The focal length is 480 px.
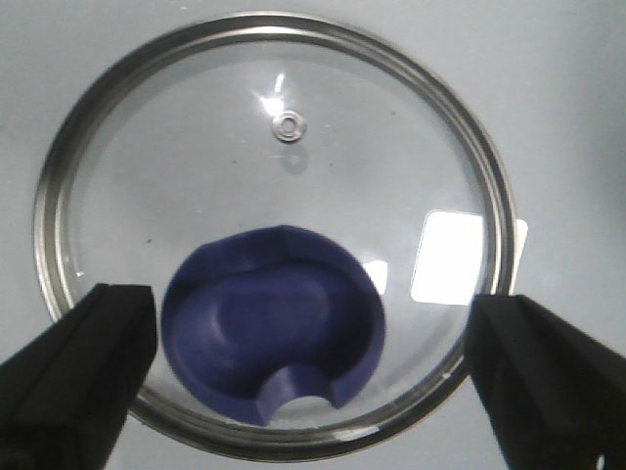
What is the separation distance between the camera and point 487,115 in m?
0.173

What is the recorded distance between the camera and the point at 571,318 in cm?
19.7

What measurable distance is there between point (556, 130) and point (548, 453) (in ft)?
0.446

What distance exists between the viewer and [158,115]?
16.9 cm

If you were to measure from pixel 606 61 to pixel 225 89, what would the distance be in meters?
0.134

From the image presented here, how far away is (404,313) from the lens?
0.194 metres

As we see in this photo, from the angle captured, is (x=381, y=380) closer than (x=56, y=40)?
No

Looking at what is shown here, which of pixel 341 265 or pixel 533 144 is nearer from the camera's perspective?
pixel 341 265

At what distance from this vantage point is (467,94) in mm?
171

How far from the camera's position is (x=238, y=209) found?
0.179 meters

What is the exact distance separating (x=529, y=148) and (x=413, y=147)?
4.3cm

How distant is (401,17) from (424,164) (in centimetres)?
5.1

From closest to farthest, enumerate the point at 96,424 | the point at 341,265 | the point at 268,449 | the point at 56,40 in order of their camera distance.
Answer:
the point at 96,424
the point at 341,265
the point at 56,40
the point at 268,449

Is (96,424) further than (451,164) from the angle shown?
No

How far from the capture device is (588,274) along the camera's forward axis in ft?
0.629

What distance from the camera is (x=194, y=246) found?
183 mm

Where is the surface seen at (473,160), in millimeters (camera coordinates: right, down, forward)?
(58, -19, 174)

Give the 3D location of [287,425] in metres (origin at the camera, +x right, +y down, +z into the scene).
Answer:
(-0.011, 0.091, 0.206)

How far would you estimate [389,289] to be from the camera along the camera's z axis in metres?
0.191

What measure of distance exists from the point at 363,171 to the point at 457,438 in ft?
0.414

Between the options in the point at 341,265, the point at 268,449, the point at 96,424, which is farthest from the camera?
the point at 268,449

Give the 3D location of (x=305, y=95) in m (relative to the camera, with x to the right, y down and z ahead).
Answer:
(-0.003, -0.042, 0.169)

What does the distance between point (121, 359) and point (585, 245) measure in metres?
0.174
